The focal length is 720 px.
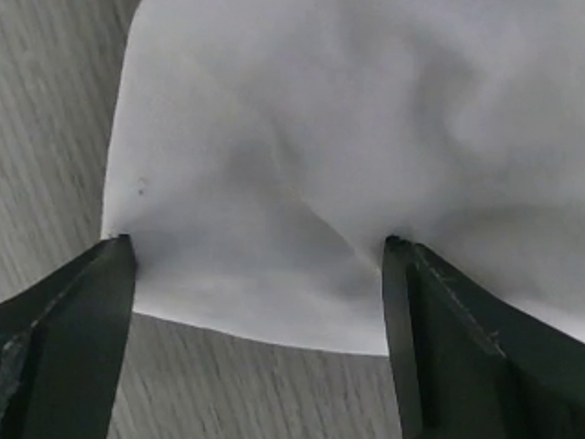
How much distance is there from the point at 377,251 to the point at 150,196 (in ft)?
0.155

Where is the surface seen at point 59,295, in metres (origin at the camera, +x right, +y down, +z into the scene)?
(-0.034, 0.011, 0.106)

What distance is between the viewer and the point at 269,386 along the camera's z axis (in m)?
0.168

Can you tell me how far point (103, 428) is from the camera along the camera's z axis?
0.424 ft

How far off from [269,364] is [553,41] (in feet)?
0.300

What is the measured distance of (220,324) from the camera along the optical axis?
15.7 centimetres

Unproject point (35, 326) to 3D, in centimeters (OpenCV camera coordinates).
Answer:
(-3.3, 1.4, 9.3)

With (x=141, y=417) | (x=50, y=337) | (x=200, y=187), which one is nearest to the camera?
(x=50, y=337)

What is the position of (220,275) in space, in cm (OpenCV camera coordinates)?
(-1.5, 1.1, 14.9)

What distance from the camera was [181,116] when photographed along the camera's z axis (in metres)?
0.137

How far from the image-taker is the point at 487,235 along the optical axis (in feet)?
0.482

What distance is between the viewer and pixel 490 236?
0.482 ft

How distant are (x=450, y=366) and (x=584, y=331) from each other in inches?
2.42

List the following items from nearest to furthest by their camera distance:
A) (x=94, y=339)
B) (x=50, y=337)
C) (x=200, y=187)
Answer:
(x=50, y=337)
(x=94, y=339)
(x=200, y=187)

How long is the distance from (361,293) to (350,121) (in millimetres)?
38

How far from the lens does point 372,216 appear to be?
14.4cm

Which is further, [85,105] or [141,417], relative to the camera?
[141,417]

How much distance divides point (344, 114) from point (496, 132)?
0.029 m

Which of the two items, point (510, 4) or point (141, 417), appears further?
point (141, 417)

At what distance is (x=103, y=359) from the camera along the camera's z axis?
0.127 m

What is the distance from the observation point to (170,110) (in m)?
0.137

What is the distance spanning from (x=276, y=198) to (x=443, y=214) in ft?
0.110

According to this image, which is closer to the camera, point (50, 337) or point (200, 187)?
point (50, 337)
